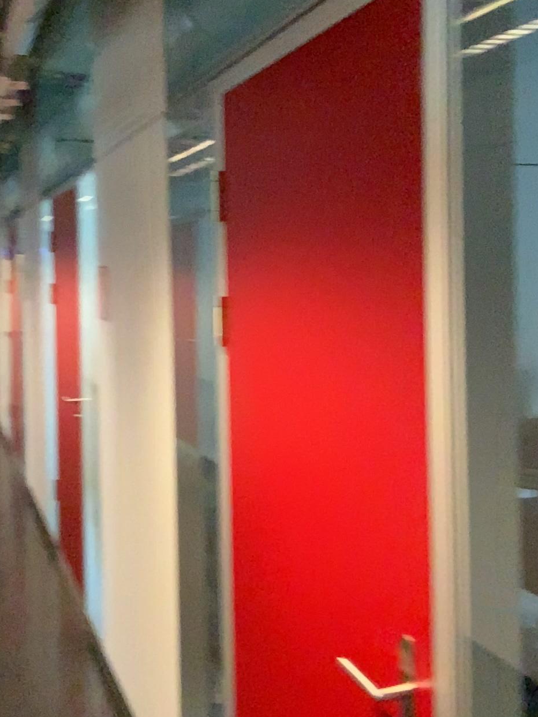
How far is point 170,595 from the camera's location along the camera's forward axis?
9.19 feet

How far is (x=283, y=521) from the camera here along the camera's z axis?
185 cm

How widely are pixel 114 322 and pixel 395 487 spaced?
181 centimetres

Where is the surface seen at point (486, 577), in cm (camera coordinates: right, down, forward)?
(31, 31, 134)

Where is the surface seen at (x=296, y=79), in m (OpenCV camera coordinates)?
(0.05, -0.51, 1.66)

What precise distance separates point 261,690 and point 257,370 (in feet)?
2.27

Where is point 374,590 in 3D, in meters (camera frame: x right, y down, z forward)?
(0.16, 0.36, 1.47)

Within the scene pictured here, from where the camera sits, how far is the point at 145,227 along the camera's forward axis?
282 centimetres

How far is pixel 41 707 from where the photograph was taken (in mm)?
3580

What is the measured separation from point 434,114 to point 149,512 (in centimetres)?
200

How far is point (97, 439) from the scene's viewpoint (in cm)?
331

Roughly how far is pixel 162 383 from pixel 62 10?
2.17 metres

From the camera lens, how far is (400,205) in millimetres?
1339

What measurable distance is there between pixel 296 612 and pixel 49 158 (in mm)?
3060

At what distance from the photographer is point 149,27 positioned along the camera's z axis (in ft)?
8.90

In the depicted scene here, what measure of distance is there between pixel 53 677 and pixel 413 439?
294 centimetres

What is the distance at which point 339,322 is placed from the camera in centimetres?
155

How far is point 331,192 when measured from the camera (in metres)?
1.55
